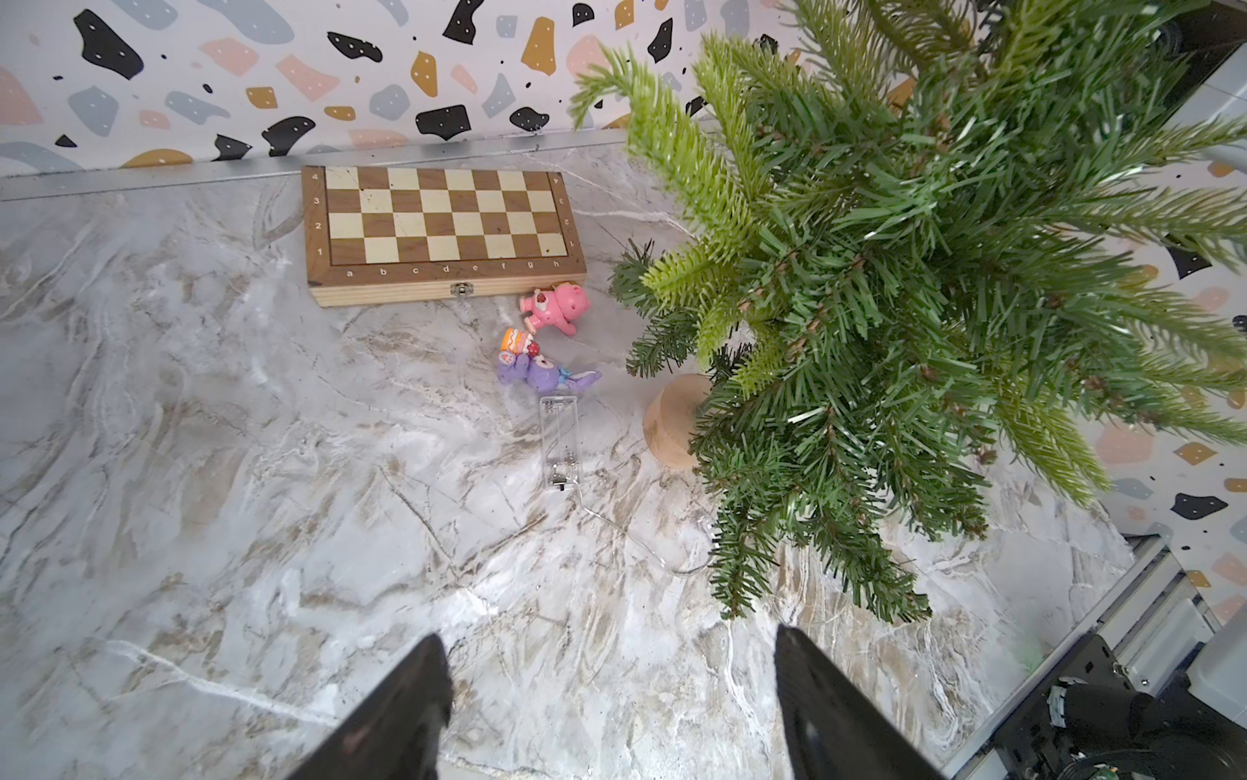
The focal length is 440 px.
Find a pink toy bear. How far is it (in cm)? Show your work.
Location: (560, 304)
Opposite edges: (524, 320), (589, 304)
Span in pixels = sqrt((589 - 524)**2 + (320 - 304)**2) = 67 px
Real span ~ 6.4 cm
Distance = focal length * real span / span in pixels = 440 * 6.4 / 67 = 42.0 cm
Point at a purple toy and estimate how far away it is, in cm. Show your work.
Location: (539, 372)
Opposite edges: (497, 363), (589, 386)
Span in pixels = sqrt((589 - 497)**2 + (386 - 363)**2) = 95 px
Real span ~ 8.2 cm
Distance = focal length * real span / span in pixels = 440 * 8.2 / 95 = 38.0 cm
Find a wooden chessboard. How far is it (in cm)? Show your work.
Location: (413, 234)
Opposite edges: (306, 237), (573, 222)
Span in pixels = sqrt((573 - 306)**2 + (237 - 222)**2) = 267 px
Real span ~ 23.4 cm
Distance = focal length * real span / span in pixels = 440 * 23.4 / 267 = 38.6 cm
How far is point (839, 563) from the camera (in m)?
0.268
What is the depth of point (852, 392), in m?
0.212
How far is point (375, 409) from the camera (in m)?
0.365
